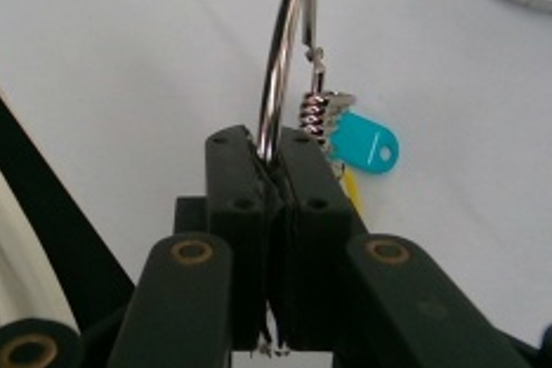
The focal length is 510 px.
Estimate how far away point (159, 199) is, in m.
0.264
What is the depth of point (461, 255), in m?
0.220
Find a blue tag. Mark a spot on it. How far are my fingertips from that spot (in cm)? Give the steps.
Where the fingertips would meet: at (254, 168), depth: about 11.2 cm
Blue tag: at (366, 145), depth: about 22.7 cm
Forward = object depth - fingertip depth = 22.7 - 11.2 = 11.5 cm
Right of the fingertips: about 5.9 cm
Down from the fingertips: about -0.4 cm
Straight-line distance = sqrt(forward^2 + right^2 + down^2) = sqrt(11.5^2 + 5.9^2 + (-0.4)^2) = 12.9 cm
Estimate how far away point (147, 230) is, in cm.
26.6
